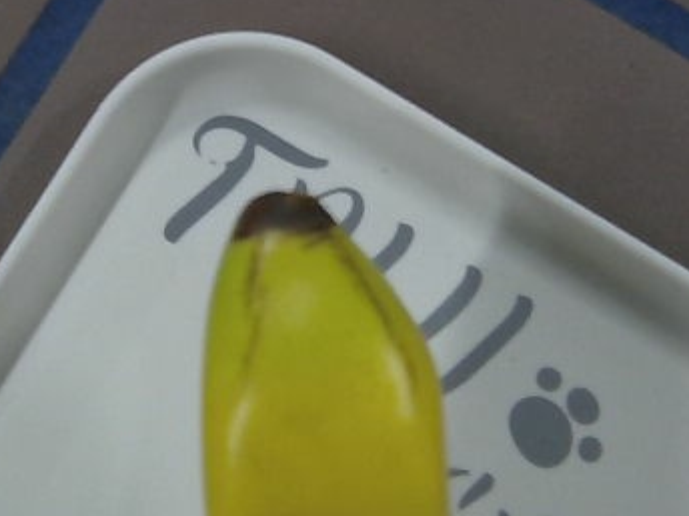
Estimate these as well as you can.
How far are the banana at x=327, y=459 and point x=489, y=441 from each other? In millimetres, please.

67 mm

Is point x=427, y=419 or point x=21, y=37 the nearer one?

point x=427, y=419

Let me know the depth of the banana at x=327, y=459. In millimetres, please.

135 mm

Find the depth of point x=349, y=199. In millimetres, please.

193 mm

